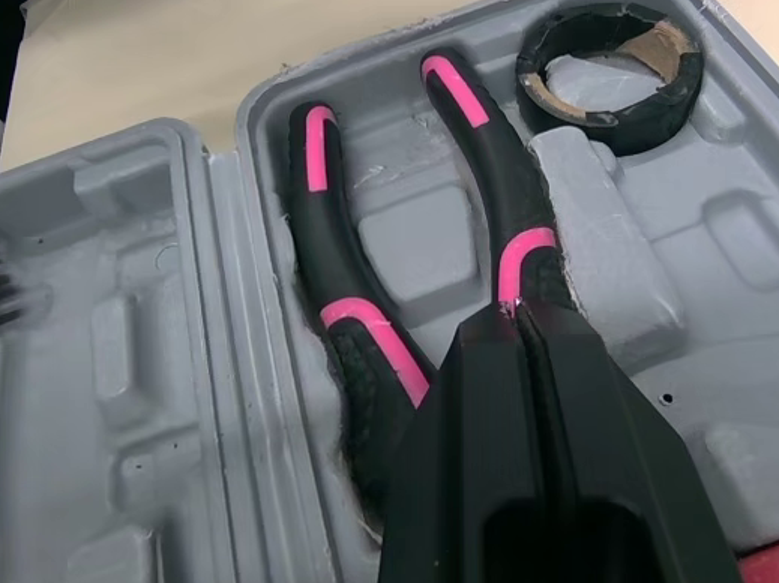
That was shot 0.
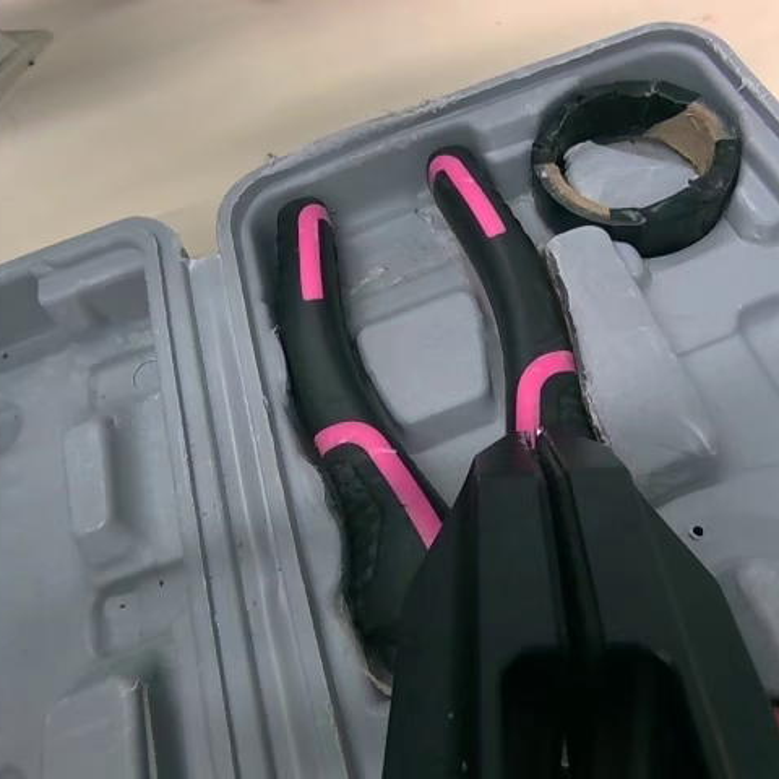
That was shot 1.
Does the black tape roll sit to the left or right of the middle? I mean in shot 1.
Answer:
Right.
